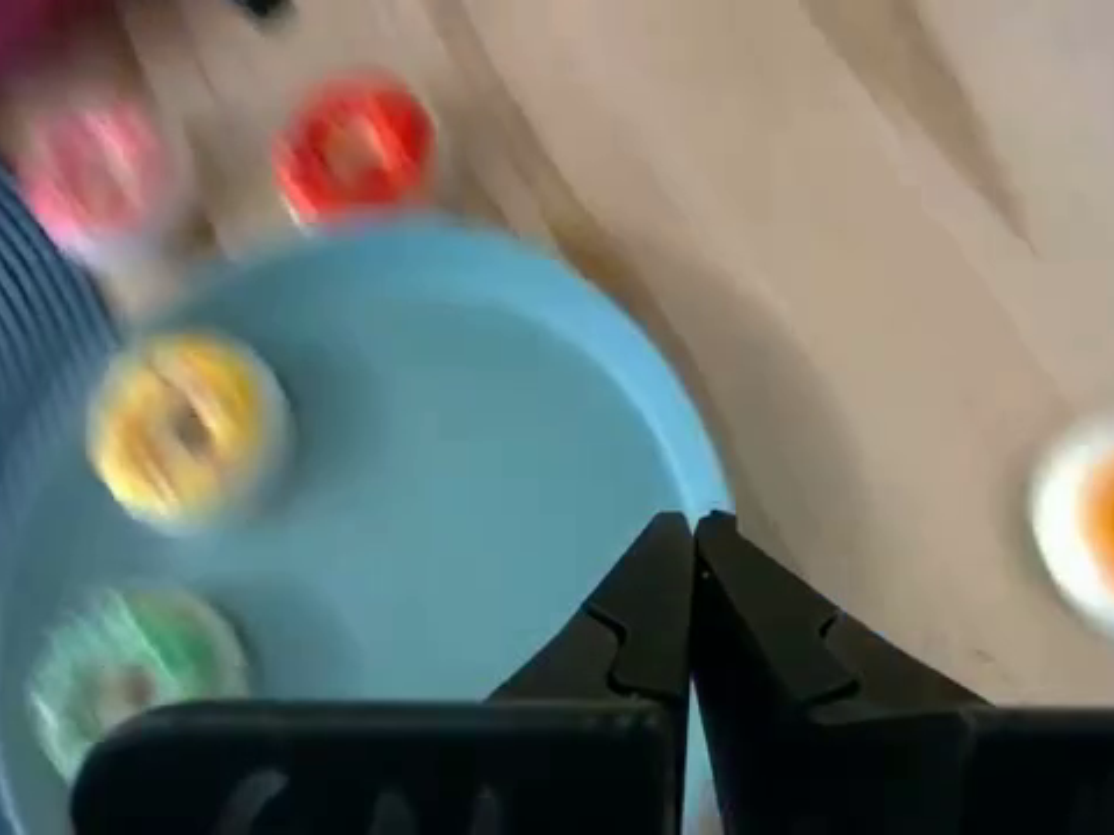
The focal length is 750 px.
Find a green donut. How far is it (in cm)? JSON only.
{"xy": [126, 662], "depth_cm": 18.6}
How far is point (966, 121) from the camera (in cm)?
20.1
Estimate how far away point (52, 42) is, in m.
0.249
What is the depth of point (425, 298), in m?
0.206
